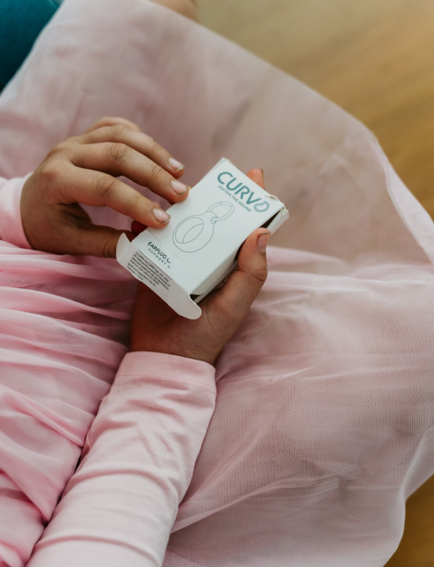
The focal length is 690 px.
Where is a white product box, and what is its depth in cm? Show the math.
Location: (201, 238)
Edge pixels: (146, 284), (259, 186)
Size in the image = sqrt((259 - 146)^2 + (284 - 186)^2) = 150 px
Physical size: about 8.4 cm
Depth = focal length * physical size / size in the image = 690 * 8.4 / 150 = 38.6 cm
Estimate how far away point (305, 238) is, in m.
0.48
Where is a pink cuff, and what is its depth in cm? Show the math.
Location: (166, 369)
Edge pixels: (121, 364), (214, 375)
Size in the image = sqrt((214 - 121)^2 + (375 - 364)^2) = 94 px
Physical size: about 5.7 cm
Depth = focal length * physical size / size in the image = 690 * 5.7 / 94 = 41.8 cm
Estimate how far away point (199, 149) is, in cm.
49.5
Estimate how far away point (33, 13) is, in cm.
52.4
